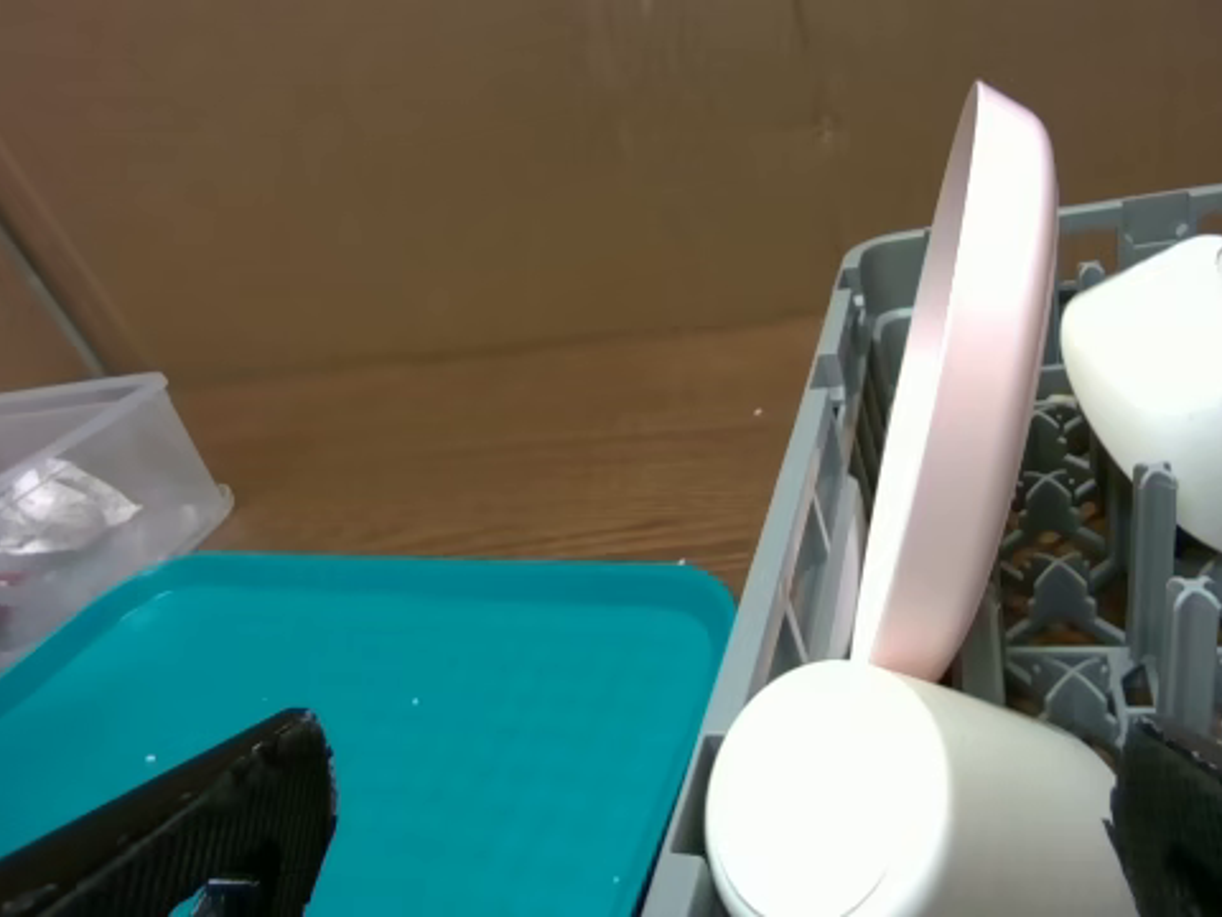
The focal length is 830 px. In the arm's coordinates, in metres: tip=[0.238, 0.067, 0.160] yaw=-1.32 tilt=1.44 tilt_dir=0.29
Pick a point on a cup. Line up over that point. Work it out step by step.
Cup: pixel (894, 790)
Spot straight below the gripper: below the picture
Error right in the picture ≈ 0.019 m
Error up in the picture ≈ 0.034 m
Picture right, in the arm's axes = (cos(yaw), sin(yaw)) = (cos(-1.32), sin(-1.32)) = (0.248, -0.969)
Picture up, in the arm's axes = (-sin(yaw), cos(yaw)) = (0.969, 0.248)
Move = error right × picture right + error up × picture up = 0.019 × (0.248, -0.969) + 0.034 × (0.969, 0.248) = (0.038, -0.010) m
Target = tip + move = (0.238, 0.067) + (0.038, -0.010) = (0.276, 0.057) m
Length of the move = √(0.038² + (-0.010)²) = 0.039 m
Lined up already (within 0.02 m)? 0.039 ≥ 0.02, so no
